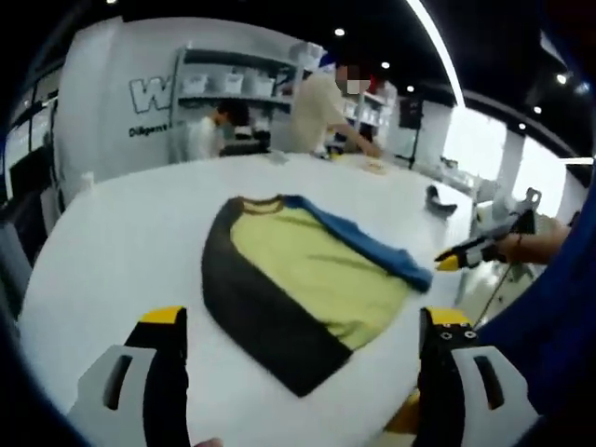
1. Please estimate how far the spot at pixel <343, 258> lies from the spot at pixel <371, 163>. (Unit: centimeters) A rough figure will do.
55 centimeters.
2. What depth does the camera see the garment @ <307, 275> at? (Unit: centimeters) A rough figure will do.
26 centimeters.
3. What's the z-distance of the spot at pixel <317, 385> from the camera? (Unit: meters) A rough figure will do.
0.14 meters.
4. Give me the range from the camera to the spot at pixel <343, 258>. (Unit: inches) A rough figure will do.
11 inches.
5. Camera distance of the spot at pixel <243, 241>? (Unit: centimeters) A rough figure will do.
33 centimeters.
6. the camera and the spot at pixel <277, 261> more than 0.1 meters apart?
Yes.
